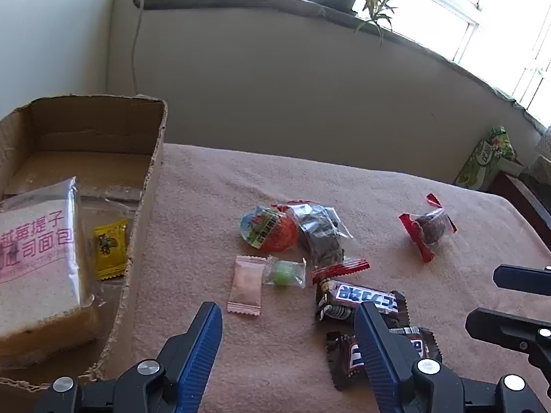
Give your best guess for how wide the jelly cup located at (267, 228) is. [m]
0.05 metres

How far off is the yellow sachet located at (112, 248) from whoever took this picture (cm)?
18 centimetres

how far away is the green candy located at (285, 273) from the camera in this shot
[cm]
21 centimetres

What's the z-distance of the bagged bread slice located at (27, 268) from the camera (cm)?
12 centimetres

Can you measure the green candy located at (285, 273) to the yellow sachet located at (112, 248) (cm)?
12 centimetres

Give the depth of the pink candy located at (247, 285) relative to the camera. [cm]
21 centimetres

